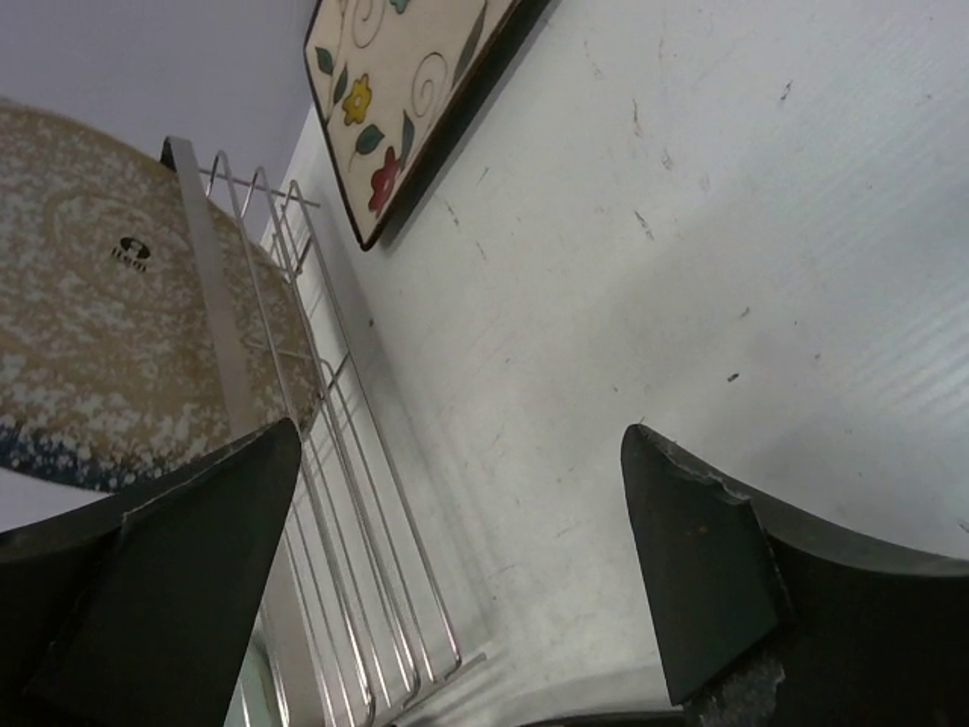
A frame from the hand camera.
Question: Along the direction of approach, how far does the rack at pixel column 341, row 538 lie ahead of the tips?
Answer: 3.9 in

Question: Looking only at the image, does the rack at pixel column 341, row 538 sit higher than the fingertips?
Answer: No

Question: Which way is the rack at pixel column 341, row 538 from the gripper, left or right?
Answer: Left

